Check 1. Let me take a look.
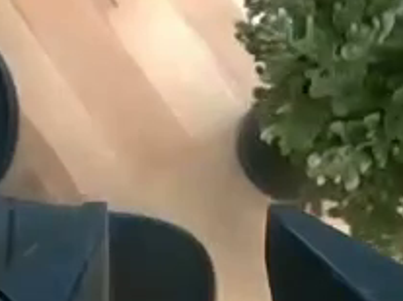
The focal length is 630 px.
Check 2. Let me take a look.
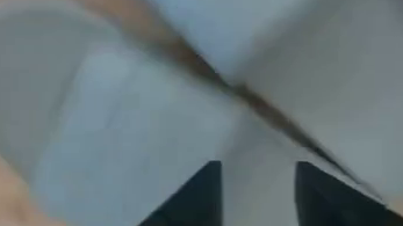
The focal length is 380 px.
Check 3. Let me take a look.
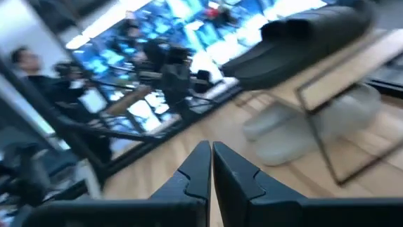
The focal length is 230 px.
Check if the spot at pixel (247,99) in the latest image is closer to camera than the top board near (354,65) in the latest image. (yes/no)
No.
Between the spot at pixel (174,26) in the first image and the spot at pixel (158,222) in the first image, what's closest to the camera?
The spot at pixel (158,222) in the first image.
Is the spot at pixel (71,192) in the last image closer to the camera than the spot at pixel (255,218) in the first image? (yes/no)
No.
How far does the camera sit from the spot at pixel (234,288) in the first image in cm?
~34.8 cm.
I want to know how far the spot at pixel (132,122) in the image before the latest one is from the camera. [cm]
~17.5 cm.
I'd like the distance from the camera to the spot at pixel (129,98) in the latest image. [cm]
~161.2 cm.
